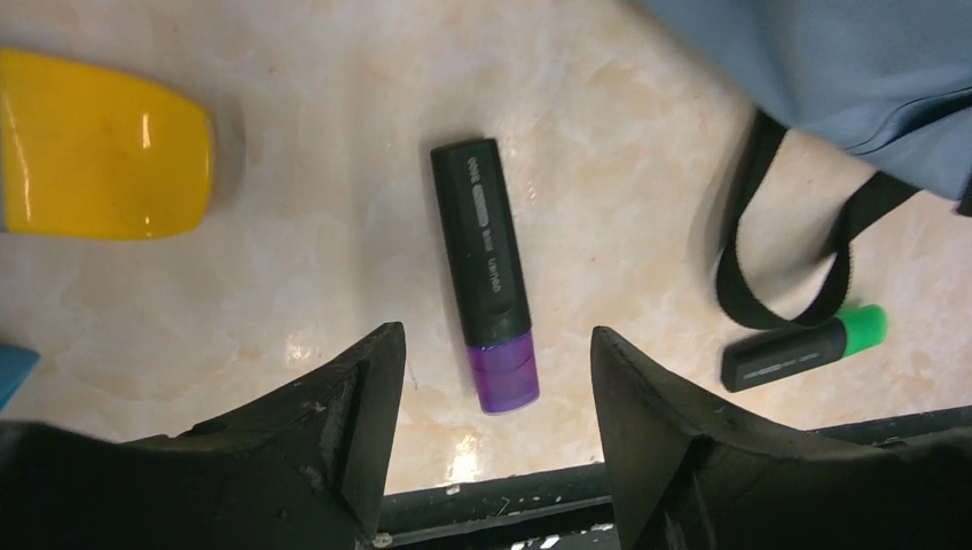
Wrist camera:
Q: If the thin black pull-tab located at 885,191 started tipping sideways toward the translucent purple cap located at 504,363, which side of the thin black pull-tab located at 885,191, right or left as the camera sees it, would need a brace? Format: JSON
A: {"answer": "left"}
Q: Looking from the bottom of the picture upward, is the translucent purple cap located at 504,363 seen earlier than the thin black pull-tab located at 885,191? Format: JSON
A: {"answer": "yes"}
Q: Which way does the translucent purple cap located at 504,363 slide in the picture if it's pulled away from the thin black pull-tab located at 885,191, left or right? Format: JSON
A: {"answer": "left"}
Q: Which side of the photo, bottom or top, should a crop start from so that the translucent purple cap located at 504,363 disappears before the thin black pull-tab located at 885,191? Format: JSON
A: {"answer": "bottom"}
